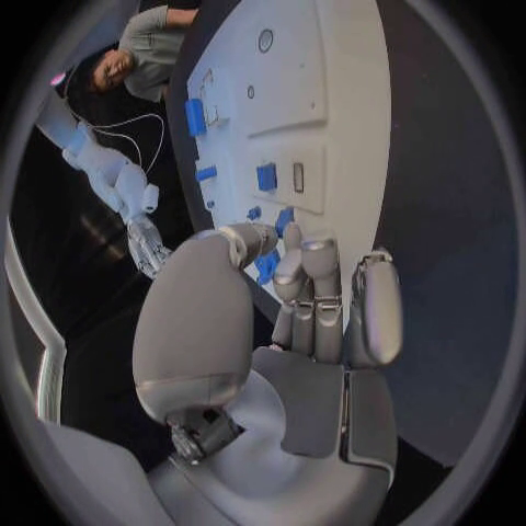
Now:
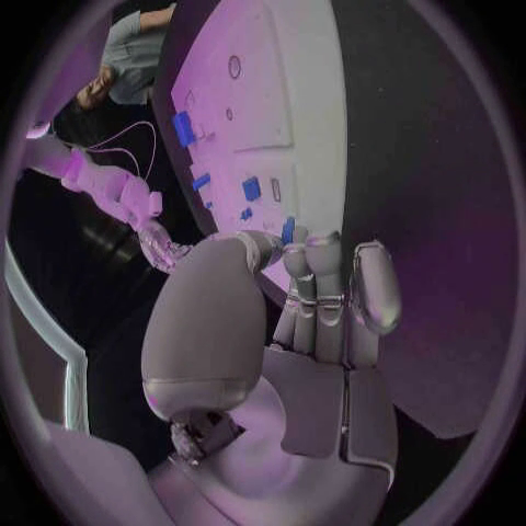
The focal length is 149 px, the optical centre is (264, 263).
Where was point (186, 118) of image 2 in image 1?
[199, 105]
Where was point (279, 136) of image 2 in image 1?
[311, 111]
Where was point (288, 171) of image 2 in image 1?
[317, 153]
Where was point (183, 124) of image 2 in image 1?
[195, 110]
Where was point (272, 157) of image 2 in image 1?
[297, 138]
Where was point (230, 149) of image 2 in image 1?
[245, 134]
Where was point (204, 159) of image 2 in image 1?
[212, 150]
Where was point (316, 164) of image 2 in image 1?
[352, 146]
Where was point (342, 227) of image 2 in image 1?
[378, 222]
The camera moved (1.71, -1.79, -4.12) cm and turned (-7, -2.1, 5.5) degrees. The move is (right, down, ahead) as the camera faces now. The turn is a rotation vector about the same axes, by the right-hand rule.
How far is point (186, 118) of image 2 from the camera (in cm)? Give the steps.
Same point in image 1: (199, 105)
Lens distortion: too large to triangulate
Depth ≈ 22.1 cm
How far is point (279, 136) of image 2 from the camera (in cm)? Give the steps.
Same point in image 1: (311, 111)
Lens distortion: too large to triangulate
Depth ≈ 12.1 cm
